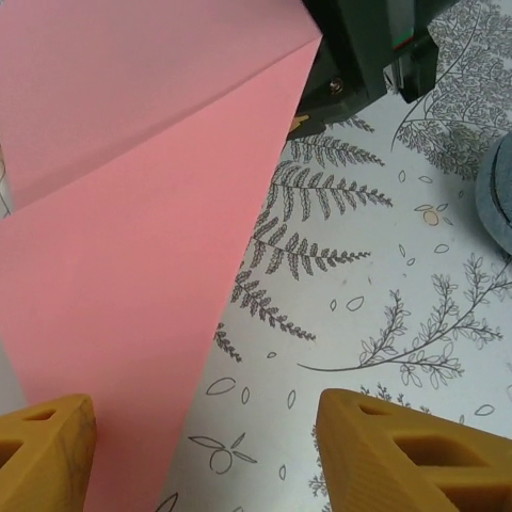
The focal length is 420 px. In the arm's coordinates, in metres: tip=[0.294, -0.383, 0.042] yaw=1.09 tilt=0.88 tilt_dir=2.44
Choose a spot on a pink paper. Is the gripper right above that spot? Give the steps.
Pink paper: pixel (91, 77)
Where the gripper would land: (177, 419)
Gap right in the picture ~ -0.032 m
Gap up in the picture ~ 0.090 m
Picture right, in the arm's axes = (cos(yaw), sin(yaw)) = (cos(1.09), sin(1.09)) = (0.462, 0.887)
Picture up, in the arm's axes = (-sin(yaw), cos(yaw)) = (-0.887, 0.462)
Move = gap right * picture right + gap up * picture up = -0.032 * (0.462, 0.887) + 0.090 * (-0.887, 0.462) = (-0.095, 0.013) m
Target = tip + move = (0.294, -0.383) + (-0.095, 0.013) = (0.199, -0.370) m
Length of the move = sqrt((-0.095)**2 + 0.013**2) = 0.096 m
Lined up (within 0.02 m)? 0.096 >= 0.02, so no
